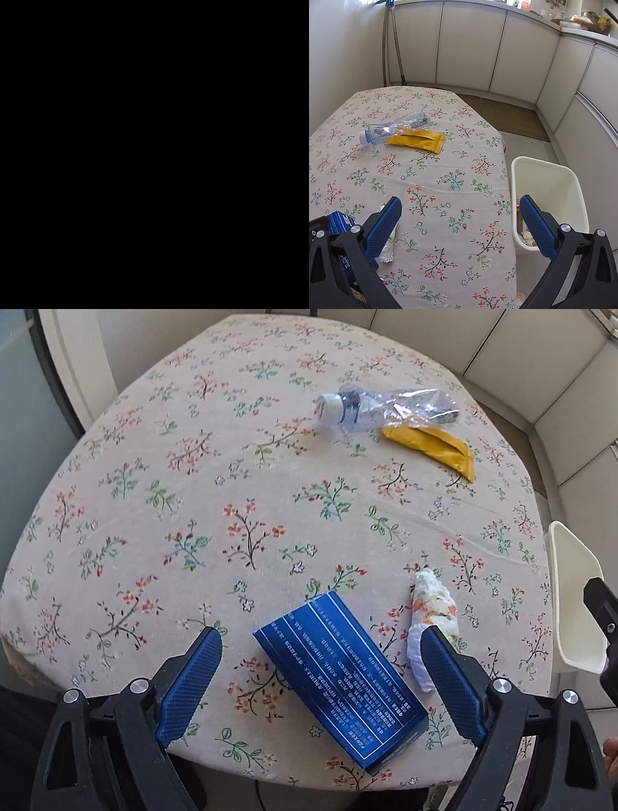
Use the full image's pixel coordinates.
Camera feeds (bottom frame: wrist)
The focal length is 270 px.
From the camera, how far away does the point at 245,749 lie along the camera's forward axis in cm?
15.5

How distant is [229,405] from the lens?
0.850 feet

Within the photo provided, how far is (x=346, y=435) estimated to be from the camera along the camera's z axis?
0.268m

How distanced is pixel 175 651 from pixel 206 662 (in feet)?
0.311

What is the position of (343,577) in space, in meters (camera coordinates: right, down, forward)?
(0.026, 0.014, 0.211)

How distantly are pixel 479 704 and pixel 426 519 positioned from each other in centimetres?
20.6

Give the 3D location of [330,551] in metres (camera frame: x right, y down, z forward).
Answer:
(0.018, -0.007, 0.217)

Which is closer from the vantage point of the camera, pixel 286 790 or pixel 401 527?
pixel 286 790

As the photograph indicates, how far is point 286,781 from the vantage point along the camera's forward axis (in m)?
0.149

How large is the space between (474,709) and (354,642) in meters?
0.095

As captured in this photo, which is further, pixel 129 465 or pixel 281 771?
pixel 129 465

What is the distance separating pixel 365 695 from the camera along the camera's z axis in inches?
5.65

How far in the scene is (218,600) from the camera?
18.9 centimetres

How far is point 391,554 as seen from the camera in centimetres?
22.5

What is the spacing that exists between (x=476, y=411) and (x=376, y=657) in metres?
0.461

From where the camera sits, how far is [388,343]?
359mm

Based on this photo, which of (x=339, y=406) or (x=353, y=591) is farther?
(x=339, y=406)
